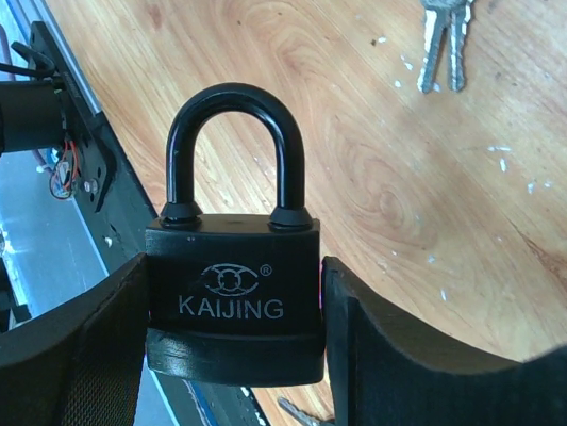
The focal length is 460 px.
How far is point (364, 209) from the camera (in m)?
0.20
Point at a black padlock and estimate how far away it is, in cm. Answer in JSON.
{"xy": [235, 333], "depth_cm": 12.9}
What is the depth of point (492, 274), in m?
0.16
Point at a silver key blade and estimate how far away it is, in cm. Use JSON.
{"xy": [301, 416], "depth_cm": 25.2}
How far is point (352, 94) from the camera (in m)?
0.19
